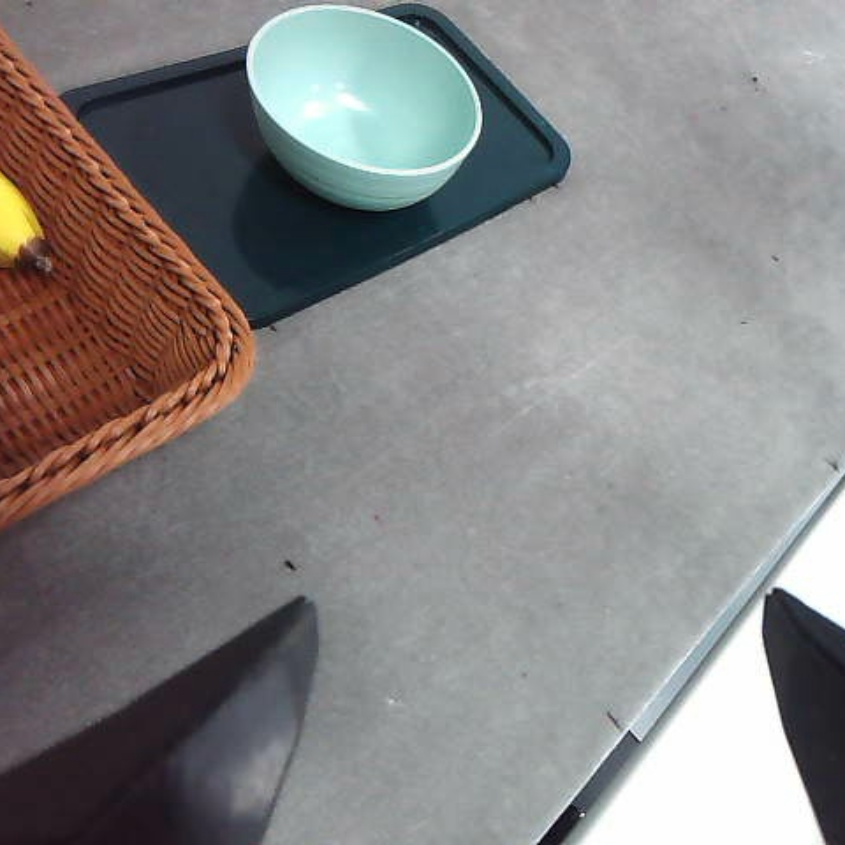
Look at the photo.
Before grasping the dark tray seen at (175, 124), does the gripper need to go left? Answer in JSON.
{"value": true}
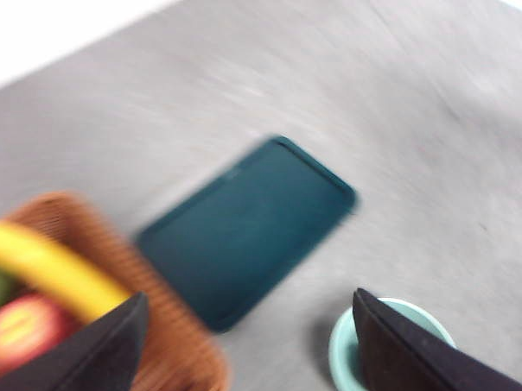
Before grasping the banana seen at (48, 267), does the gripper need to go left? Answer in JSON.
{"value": true}
